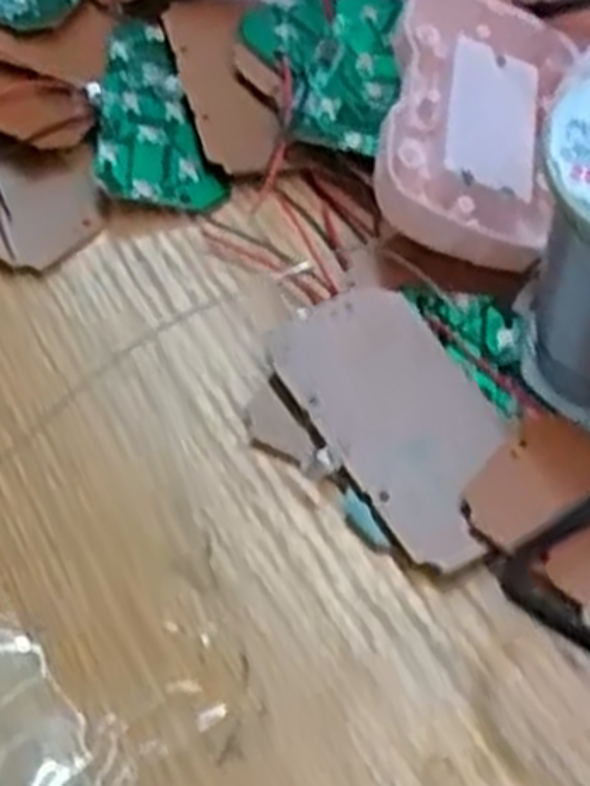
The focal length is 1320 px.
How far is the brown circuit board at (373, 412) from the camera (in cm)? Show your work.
Endpoints: (287, 320), (480, 558)
True size ~ 7.1 cm
Apparent size = sqrt((480 - 287)**2 + (558 - 320)**2) = 306 px
Distance = focal length * true size / apparent size = 1320 * 7.1 / 306 = 30.6 cm
